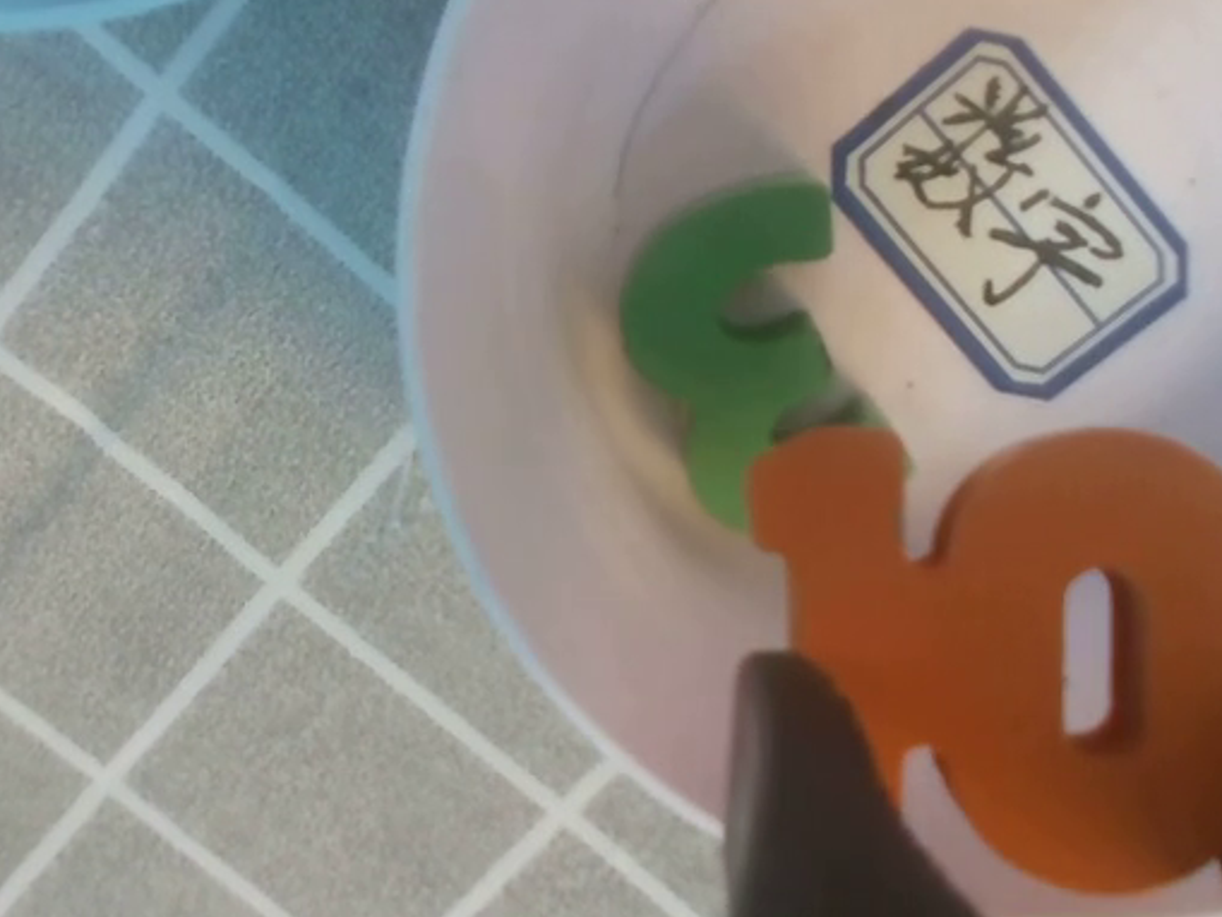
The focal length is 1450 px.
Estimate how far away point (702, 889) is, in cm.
19.4
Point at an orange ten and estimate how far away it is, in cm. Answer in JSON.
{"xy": [1033, 656], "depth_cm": 11.4}
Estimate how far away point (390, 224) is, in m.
0.175
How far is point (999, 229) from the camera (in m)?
0.164
